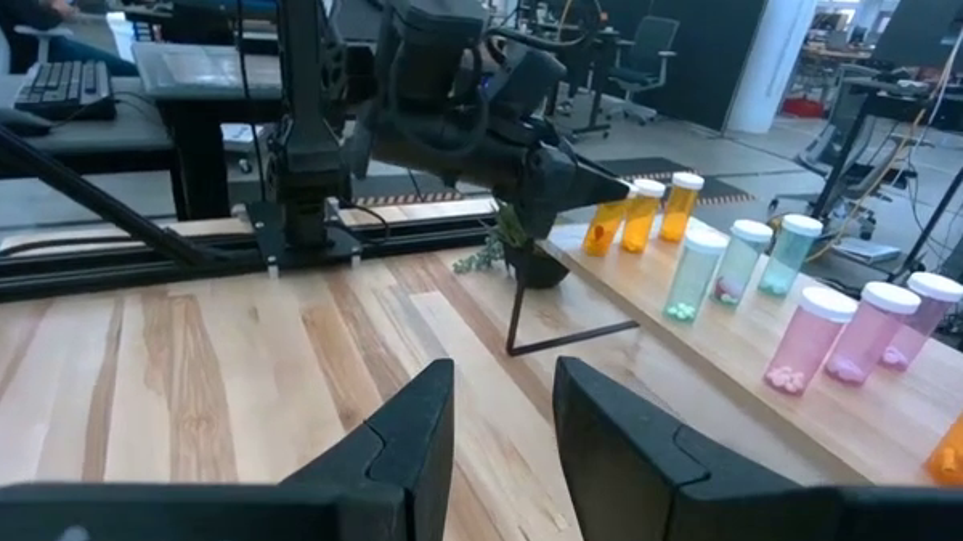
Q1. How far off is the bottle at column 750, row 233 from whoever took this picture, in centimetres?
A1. ~37.9 cm

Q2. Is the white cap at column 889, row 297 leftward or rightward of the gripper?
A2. Right

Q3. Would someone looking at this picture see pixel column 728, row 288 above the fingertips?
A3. Yes

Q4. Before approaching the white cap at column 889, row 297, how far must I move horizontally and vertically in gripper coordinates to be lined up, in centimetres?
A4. Right: 23.8 cm, then down: 5.1 cm

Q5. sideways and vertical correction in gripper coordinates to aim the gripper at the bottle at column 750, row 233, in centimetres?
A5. Right: 20.6 cm, then down: 3.7 cm

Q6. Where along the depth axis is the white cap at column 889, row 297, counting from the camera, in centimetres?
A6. ~29.3 cm

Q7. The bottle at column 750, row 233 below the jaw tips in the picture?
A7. No

